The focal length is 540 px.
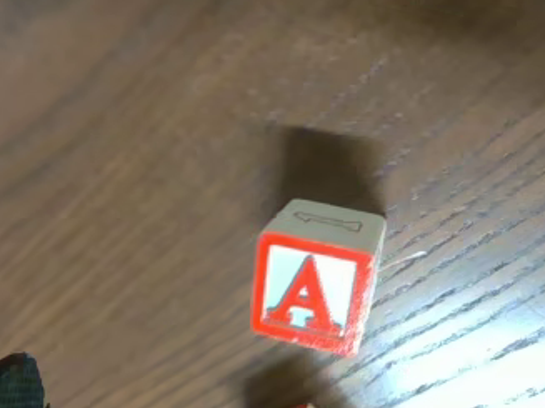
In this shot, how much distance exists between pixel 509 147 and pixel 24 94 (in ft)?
0.502

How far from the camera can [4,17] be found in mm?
177

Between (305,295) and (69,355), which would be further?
(69,355)

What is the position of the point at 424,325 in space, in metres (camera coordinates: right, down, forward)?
(0.046, 0.037, 0.163)

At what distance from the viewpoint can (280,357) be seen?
0.182 meters

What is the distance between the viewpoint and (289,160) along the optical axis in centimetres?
16.1

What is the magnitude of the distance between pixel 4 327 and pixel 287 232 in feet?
0.461

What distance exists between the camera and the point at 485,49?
136 millimetres

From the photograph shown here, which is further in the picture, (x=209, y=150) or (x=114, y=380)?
(x=114, y=380)

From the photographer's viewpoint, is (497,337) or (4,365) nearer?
(4,365)

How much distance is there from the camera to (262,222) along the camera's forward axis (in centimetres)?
17.0

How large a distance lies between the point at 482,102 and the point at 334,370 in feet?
0.316

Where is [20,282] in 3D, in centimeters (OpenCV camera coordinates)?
(-9.4, 2.9, 20.7)

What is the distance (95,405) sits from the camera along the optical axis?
21.4 centimetres

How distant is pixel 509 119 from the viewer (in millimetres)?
139

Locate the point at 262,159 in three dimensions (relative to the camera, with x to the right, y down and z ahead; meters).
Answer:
(-0.003, -0.014, 0.164)

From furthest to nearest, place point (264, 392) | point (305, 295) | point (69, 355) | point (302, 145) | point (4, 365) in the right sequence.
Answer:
point (69, 355)
point (264, 392)
point (302, 145)
point (305, 295)
point (4, 365)

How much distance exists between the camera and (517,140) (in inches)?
5.52

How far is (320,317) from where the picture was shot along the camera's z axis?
0.454ft

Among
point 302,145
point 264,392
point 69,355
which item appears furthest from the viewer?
point 69,355

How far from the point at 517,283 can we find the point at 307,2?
0.324ft

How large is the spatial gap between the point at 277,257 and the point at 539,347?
0.083 meters

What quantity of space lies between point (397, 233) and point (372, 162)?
0.074ft
